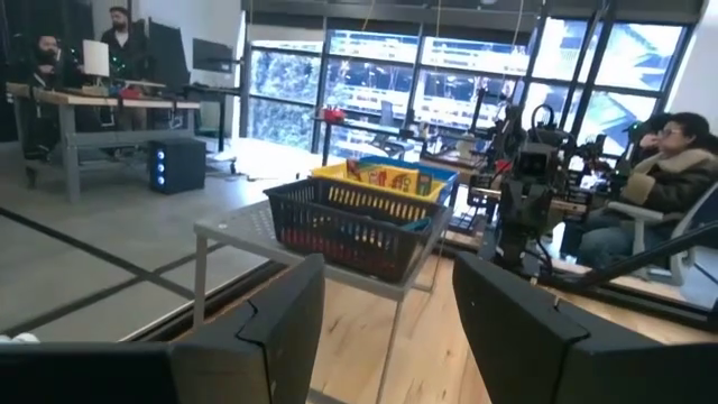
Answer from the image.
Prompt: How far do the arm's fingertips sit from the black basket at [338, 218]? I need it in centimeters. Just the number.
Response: 20.4

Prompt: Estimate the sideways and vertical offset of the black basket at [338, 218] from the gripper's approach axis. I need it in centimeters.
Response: left by 3.0, down by 6.1

